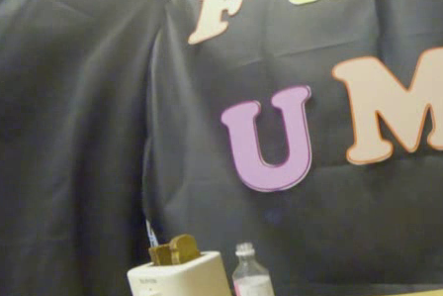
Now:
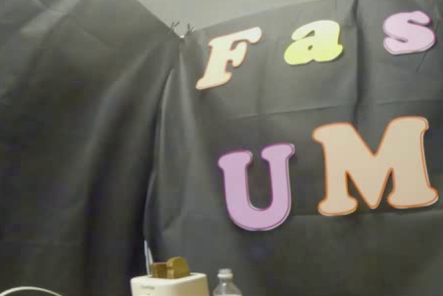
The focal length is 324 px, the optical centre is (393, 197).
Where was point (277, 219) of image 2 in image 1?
[297, 175]
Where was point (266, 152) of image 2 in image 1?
[277, 99]
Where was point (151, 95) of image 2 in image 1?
[138, 58]
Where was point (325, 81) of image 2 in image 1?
[340, 17]
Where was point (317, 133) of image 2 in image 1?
[337, 70]
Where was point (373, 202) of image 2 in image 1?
[411, 144]
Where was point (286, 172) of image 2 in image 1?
[303, 119]
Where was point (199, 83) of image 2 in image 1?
[191, 38]
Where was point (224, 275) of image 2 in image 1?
[244, 252]
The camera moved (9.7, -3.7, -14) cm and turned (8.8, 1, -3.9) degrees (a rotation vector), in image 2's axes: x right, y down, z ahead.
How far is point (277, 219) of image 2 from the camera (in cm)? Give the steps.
Same point in image 1: (297, 175)
Lens distortion: too large to triangulate
Depth by eye: about 99.6 cm
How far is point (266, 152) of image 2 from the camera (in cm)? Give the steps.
Same point in image 1: (277, 99)
Lens distortion: too large to triangulate
Depth by eye: about 102.6 cm
